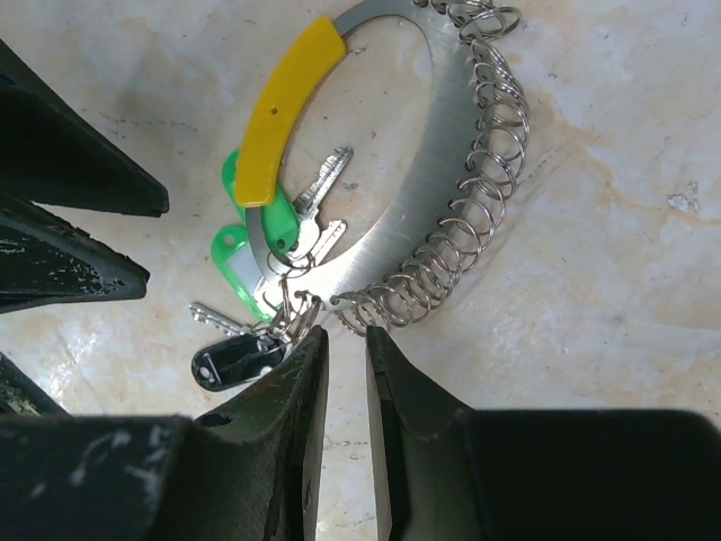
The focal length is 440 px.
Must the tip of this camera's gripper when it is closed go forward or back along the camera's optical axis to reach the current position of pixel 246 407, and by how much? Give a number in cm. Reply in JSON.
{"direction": "back", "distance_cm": 6.9}

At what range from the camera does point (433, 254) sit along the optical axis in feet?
0.604

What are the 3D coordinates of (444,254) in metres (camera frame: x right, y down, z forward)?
(0.035, -0.008, 0.183)

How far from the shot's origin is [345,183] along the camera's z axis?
0.610 ft

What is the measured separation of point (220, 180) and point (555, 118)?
141 mm

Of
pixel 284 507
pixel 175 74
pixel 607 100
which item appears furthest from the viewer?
pixel 175 74

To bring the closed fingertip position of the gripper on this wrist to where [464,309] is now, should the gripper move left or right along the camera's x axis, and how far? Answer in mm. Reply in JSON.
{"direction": "right", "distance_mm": 47}

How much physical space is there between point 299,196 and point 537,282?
4.16 inches

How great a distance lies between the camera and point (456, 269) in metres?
0.183

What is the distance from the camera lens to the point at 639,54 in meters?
0.160

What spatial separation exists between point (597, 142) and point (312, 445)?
152 millimetres

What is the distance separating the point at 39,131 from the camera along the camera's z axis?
0.146 metres

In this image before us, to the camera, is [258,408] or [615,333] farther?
[615,333]

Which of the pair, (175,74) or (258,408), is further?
(175,74)

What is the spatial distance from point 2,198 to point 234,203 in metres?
0.087

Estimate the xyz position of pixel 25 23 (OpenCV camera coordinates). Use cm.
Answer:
(-15.3, -11.5, 20.0)

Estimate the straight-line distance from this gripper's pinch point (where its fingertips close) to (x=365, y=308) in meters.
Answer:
0.044

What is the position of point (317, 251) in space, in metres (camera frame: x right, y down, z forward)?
(-0.019, -0.010, 0.192)

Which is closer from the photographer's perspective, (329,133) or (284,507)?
(284,507)

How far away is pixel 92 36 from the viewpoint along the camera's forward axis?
7.69 inches

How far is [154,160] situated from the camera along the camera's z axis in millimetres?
199

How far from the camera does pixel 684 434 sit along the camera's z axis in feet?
0.112

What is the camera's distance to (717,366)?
17.2cm

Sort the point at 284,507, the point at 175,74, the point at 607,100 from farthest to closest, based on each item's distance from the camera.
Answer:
the point at 175,74 → the point at 607,100 → the point at 284,507

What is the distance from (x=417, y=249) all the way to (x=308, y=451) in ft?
0.379

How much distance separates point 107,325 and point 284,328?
93mm

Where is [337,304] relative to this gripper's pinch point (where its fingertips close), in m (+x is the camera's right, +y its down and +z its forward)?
(-0.006, -0.007, 0.046)
